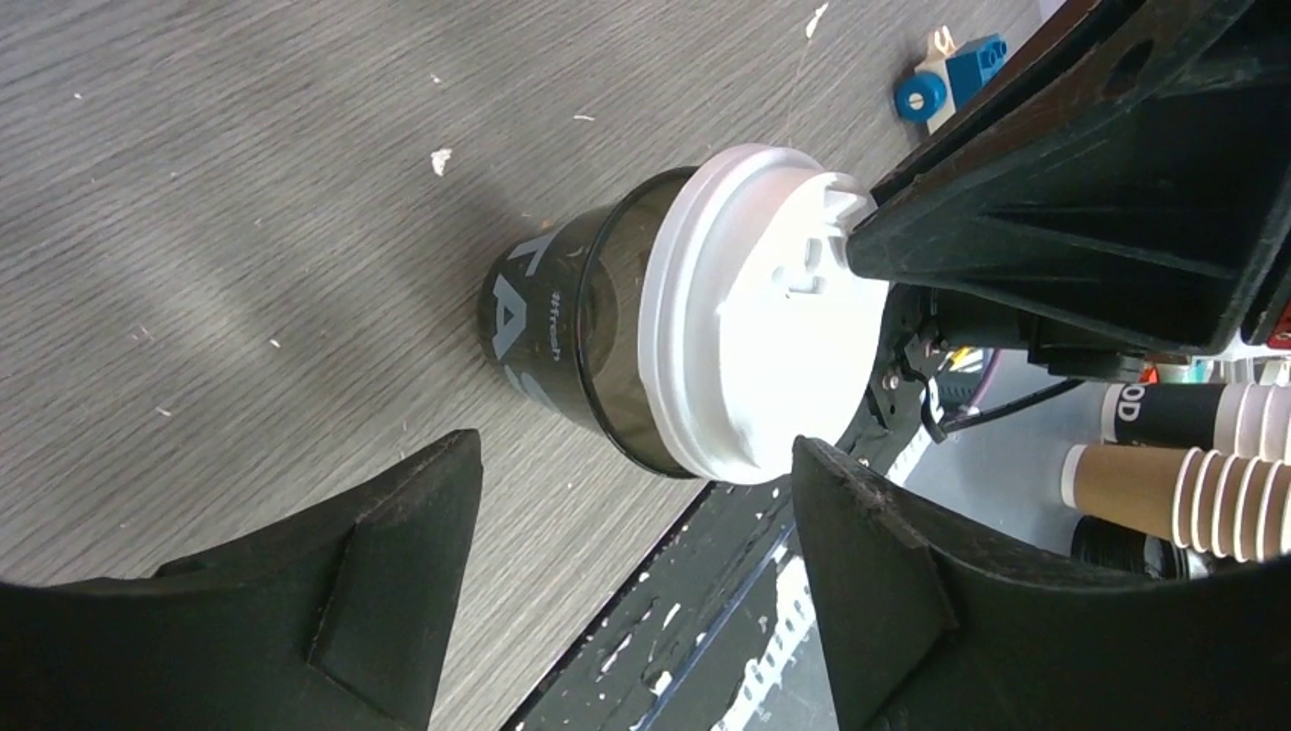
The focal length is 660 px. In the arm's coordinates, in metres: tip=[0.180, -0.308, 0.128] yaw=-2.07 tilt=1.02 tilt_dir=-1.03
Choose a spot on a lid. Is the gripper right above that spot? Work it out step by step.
Lid: at (760, 311)
Spot straight below the gripper: (438, 408)
Error right in the image ≈ 0.025 m
Error up in the image ≈ 0.031 m
Image right, in the arm's axes = (cos(yaw), sin(yaw)) = (cos(-2.07), sin(-2.07)) = (-0.479, -0.878)
Image up, in the arm's axes = (-sin(yaw), cos(yaw)) = (0.878, -0.479)
Move = error right × image right + error up × image up = 0.025 × (-0.479, -0.878) + 0.031 × (0.878, -0.479) = (0.015, -0.037) m
New position = tip + move = (0.180, -0.308) + (0.015, -0.037) = (0.195, -0.345) m
Distance to move = √(0.015² + (-0.037)²) = 0.040 m
Lined up (within 0.02 m)? 0.040 ≥ 0.02, so no
